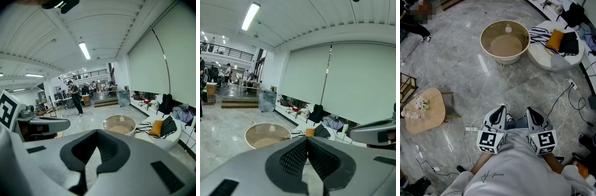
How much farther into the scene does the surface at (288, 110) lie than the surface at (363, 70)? The surface at (288, 110) is 3.8 feet farther back.
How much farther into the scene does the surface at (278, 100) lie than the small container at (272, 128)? The surface at (278, 100) is 6.5 feet farther back.
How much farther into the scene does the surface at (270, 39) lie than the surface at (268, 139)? The surface at (270, 39) is 4.8 feet farther back.
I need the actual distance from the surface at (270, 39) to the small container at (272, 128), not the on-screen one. About 11.1 feet.
